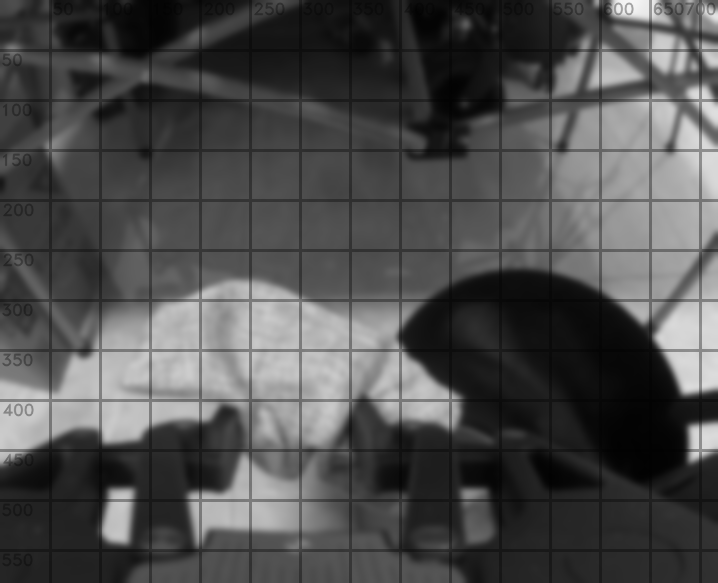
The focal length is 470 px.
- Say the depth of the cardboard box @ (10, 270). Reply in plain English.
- The camera is separated from the cardboard box @ (10, 270) by 40.9 cm.
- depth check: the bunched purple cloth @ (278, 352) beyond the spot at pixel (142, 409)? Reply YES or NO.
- NO
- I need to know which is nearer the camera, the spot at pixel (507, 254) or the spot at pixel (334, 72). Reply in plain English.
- From the camera's viewpoint, the closer of the spot at pixel (507, 254) and the spot at pixel (334, 72) is the spot at pixel (507, 254).
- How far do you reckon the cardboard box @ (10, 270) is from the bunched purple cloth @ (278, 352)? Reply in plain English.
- The cardboard box @ (10, 270) and the bunched purple cloth @ (278, 352) sit about 45.2 cm from each other.
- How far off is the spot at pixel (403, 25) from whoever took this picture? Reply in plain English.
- The range from the camera to the spot at pixel (403, 25) is 37.7 cm.
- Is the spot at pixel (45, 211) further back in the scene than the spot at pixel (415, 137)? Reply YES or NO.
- YES
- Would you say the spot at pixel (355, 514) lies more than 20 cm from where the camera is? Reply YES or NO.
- YES
